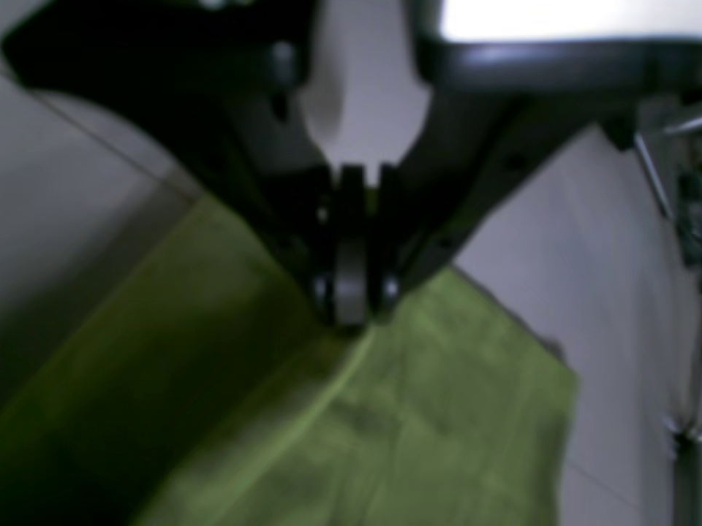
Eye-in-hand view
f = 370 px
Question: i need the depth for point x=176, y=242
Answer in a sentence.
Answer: The estimated depth of point x=176, y=242 from the camera is 14.0 centimeters.

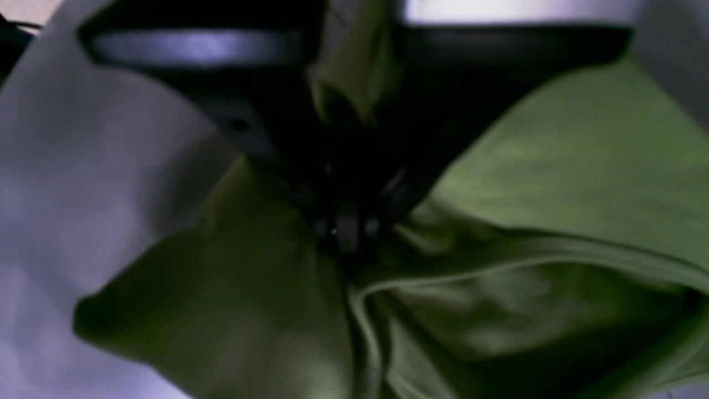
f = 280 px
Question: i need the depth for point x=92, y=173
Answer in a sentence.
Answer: The estimated depth of point x=92, y=173 from the camera is 12.8 centimeters.

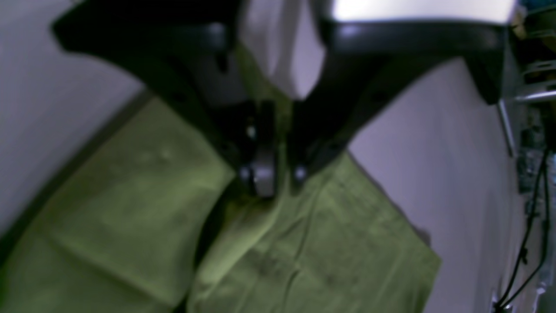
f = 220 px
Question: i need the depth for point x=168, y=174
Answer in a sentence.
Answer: The estimated depth of point x=168, y=174 from the camera is 11.0 centimeters.

